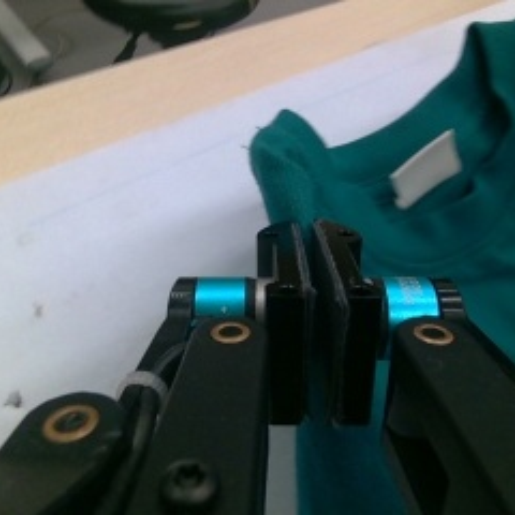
(1) Distance of the white neck label from the lens? Round it.
Solution: 20 cm
(2) Please tell me how long the white neck label is. Round it.
Solution: 3 cm
